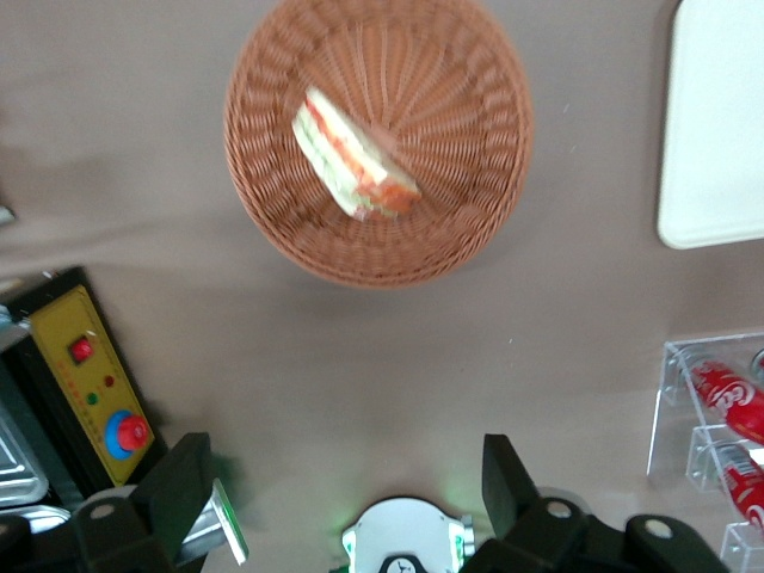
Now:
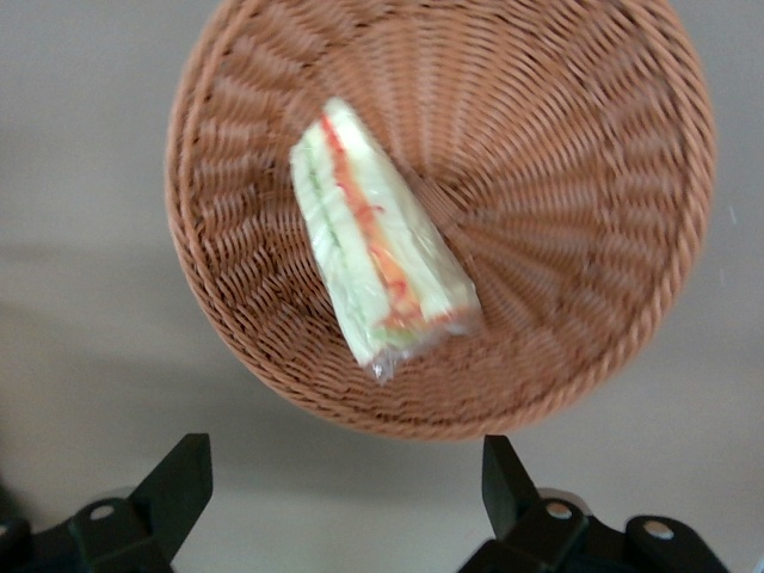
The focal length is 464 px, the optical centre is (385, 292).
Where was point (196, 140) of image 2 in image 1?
[239, 128]
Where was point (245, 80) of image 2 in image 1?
[259, 89]
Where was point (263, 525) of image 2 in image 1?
[321, 392]
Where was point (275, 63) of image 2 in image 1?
[274, 75]
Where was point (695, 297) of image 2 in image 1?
[559, 166]
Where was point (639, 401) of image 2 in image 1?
[546, 245]
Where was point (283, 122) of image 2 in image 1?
[283, 109]
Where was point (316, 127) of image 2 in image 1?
[303, 105]
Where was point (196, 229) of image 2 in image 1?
[248, 180]
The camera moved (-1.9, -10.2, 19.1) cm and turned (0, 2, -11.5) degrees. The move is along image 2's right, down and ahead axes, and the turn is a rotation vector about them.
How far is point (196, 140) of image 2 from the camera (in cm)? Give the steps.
Same point in image 1: (239, 128)
Lens distortion: small
Corrected for the turn = (239, 128) rotated by (0, -2, 11.5) degrees = (257, 99)
Parallax in x = 257 − 196 = 61 px
Pixels from centre = 257 − 385 = -128 px
Depth = (focal length × move right − pixels from centre × move ahead) ÷ parallax = (464 × (-1.9) − (-128) × 19.1) ÷ 61 = (-881.6 − (-2444.8)) ÷ 61 = 1563.2 ÷ 61 = 25.6 cm
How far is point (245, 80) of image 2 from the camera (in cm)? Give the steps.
Same point in image 1: (259, 89)
Lens distortion: small
Corrected for the turn = (259, 89) rotated by (0, -2, 11.5) degrees = (285, 64)
Parallax in x = 285 − 245 = 40 px
Pixels from centre = 285 − 385 = -100 px
Depth = (focal length × move right − pixels from centre × move ahead) ÷ parallax = (464 × (-1.9) − (-100) × 19.1) ÷ 40 = (-881.6 − (-1910)) ÷ 40 = 1028.4 ÷ 40 = 25.7 cm
